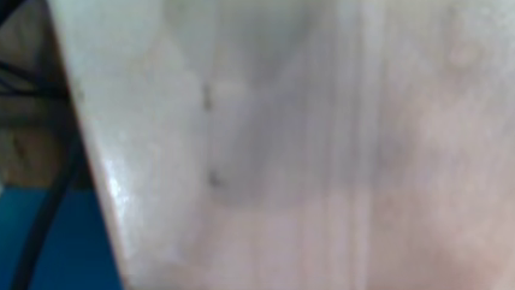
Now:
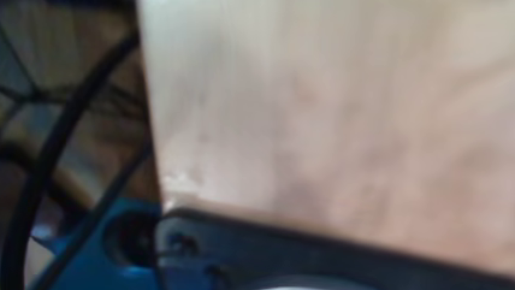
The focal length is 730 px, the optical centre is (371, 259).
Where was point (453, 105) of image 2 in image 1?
out of view
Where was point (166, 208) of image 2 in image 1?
out of view
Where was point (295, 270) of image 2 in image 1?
out of view
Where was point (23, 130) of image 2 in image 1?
out of view
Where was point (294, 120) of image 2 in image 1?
[432, 122]
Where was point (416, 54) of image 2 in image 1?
out of view
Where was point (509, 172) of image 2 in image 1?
out of view
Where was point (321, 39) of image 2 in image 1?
out of view
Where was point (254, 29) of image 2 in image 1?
out of view
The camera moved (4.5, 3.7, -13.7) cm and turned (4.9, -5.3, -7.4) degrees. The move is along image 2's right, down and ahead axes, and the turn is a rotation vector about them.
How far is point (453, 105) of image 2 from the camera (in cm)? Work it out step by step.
In image 1: out of view, so can't triangulate
Depth by eye ≈ 22.4 cm
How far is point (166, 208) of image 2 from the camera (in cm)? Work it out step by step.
In image 1: out of view, so can't triangulate
Depth by eye ≈ 27.7 cm
